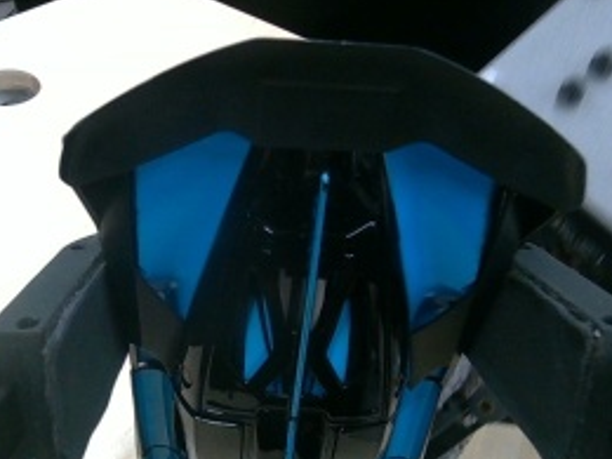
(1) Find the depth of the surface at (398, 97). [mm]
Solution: 64 mm
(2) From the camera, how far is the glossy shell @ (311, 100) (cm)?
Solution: 6 cm
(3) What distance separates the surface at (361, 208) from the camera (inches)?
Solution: 3 in
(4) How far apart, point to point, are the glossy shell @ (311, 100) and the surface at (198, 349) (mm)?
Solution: 44 mm
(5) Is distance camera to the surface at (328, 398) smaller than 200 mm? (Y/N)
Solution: Y
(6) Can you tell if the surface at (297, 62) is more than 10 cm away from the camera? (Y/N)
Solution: N
